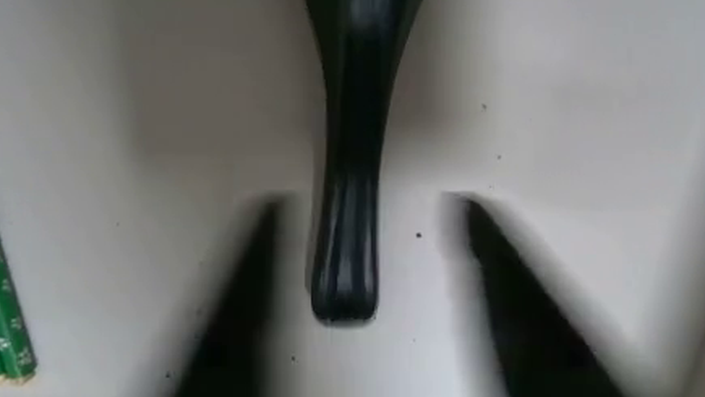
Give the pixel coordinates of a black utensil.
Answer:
(346, 93)

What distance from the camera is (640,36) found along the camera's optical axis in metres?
0.165

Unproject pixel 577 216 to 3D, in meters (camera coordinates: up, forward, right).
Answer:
(-0.006, 0.188, 0.079)

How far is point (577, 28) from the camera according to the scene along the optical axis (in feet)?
0.524

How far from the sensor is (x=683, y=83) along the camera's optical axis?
0.567ft

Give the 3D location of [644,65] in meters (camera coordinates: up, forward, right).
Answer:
(0.041, 0.169, 0.090)

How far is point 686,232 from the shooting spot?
193 mm

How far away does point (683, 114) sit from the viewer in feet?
0.580

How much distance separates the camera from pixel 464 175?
171mm

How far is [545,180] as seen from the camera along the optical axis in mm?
179

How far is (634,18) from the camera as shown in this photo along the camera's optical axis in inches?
6.40
